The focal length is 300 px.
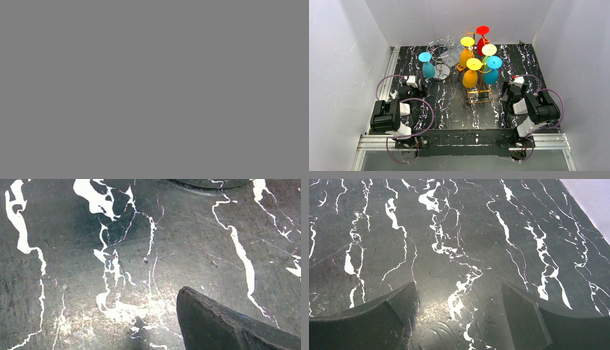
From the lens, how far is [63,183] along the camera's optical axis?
0.641 ft

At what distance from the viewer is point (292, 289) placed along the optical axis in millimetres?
221

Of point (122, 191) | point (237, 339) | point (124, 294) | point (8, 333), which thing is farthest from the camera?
point (122, 191)

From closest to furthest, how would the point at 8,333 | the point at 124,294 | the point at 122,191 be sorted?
the point at 8,333 < the point at 124,294 < the point at 122,191

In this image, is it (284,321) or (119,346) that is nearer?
(119,346)

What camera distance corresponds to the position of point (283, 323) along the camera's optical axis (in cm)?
21.0

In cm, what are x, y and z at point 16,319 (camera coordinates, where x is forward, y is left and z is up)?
(16.0, 7.4, -3.1)

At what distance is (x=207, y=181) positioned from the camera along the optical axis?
0.736 feet

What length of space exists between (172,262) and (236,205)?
69 millimetres

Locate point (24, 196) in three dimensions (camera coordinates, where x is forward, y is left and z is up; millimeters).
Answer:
(184, 81, 44)

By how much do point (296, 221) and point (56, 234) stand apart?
0.17 metres

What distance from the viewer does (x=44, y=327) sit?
163 mm

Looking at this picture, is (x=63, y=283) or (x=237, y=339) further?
(x=63, y=283)

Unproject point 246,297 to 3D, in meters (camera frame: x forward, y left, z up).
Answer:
(0.208, -0.060, -0.021)

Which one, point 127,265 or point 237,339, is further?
point 127,265

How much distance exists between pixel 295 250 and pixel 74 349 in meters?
0.17

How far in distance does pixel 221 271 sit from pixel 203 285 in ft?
0.06

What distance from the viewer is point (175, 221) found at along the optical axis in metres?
0.21

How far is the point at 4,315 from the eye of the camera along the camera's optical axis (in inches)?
6.22

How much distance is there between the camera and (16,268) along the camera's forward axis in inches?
6.62

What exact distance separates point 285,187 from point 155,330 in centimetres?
15.5

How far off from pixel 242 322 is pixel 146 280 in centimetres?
9.3

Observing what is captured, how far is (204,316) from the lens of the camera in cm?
12.2
